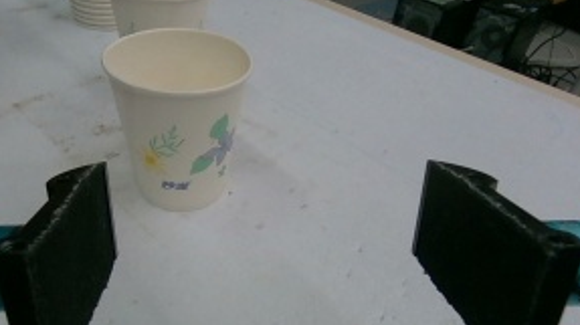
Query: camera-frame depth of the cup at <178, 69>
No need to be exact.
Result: I'd estimate 24cm.
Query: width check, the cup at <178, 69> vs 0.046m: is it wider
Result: Yes
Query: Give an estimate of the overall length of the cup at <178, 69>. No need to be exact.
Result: That's around 10cm.
